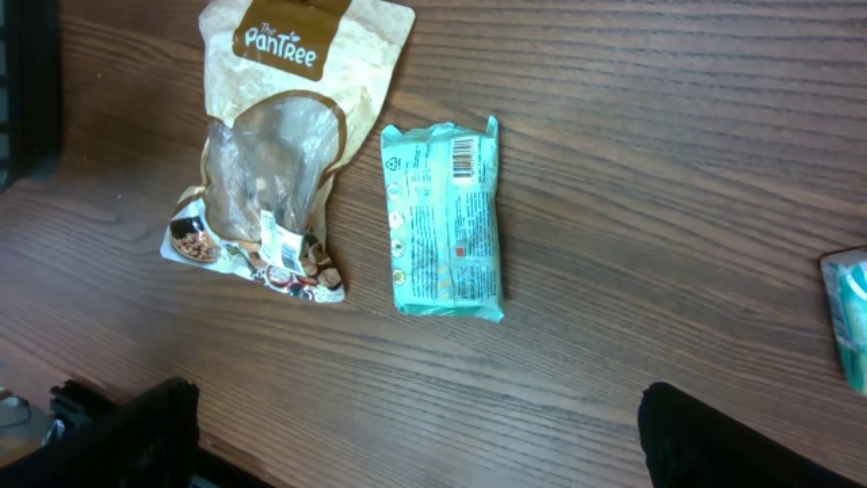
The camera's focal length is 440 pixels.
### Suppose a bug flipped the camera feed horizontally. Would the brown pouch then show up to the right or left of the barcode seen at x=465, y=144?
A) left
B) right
B

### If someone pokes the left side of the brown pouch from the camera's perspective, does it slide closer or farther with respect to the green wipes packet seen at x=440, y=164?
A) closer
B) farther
A

